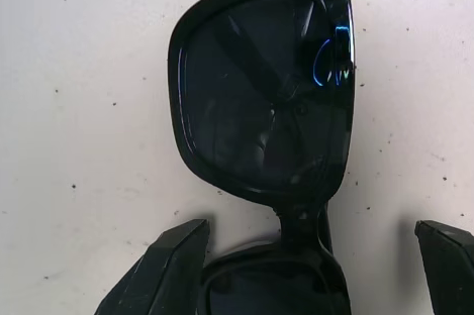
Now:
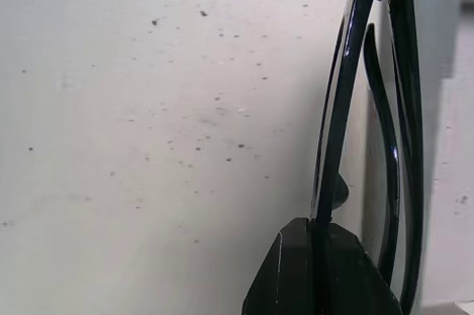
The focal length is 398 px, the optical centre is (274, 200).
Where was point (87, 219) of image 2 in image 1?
[124, 256]
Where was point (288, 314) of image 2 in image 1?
on the gripper
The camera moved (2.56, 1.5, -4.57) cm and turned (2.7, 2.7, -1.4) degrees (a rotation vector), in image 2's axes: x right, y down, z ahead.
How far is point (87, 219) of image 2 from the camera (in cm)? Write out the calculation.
Match in image 1: (124, 256)
Lens distortion: small
Without the rotation = (124, 256) rotated by (-2.7, -2.7, 1.4) degrees = (99, 273)
Disparity in y = 273 - 219 = 54 px
Pixels from centre = 273 - 200 = 73 px
Depth = (focal length · move down - pixels from centre · move ahead) / disparity = (398 · 1.5 - 73 · (-4.57)) / 54 = (597 - (-333.61)) / 54 = 930.61 / 54 = 17.2 cm
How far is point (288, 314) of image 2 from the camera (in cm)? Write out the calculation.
Match in image 1: it moves with the camera, so can't triangulate
Depth by eye ≈ 8.5 cm
